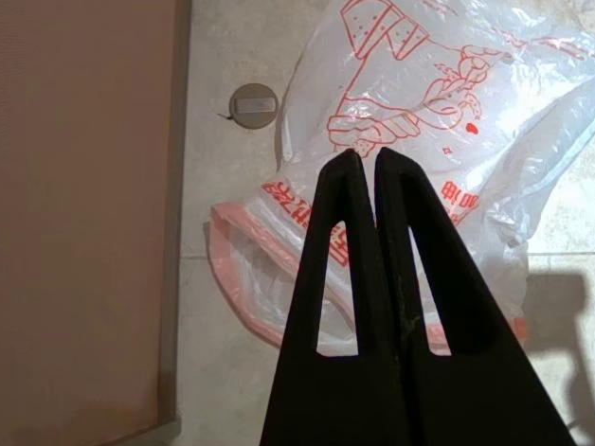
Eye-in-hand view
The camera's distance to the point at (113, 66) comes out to 19.8 inches.
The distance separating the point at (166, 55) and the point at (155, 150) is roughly 4.4 inches.
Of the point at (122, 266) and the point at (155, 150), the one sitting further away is the point at (155, 150).
